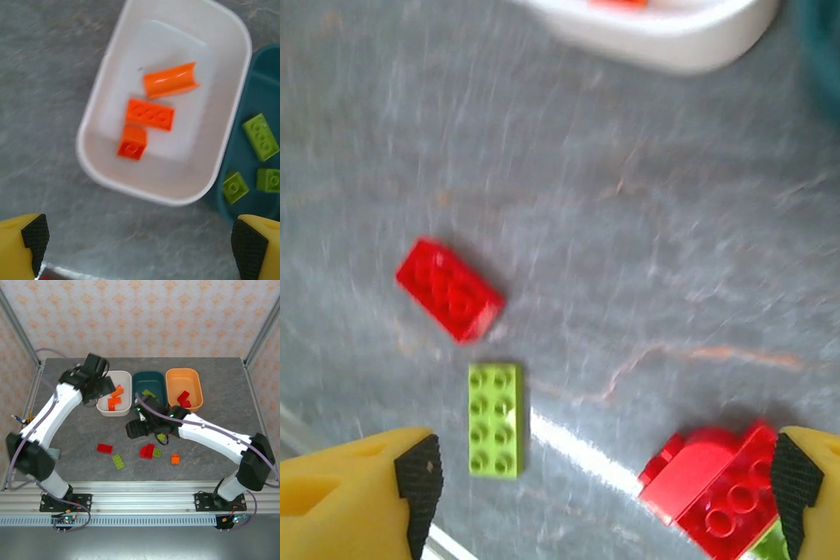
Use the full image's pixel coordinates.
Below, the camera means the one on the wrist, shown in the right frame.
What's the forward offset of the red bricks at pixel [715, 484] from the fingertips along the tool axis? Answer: In the pointing direction, the distance still to close between the jaws and the red bricks at pixel [715, 484] is 8.1 cm.
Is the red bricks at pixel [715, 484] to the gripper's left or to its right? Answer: To line up with the red bricks at pixel [715, 484], the gripper must shift right.
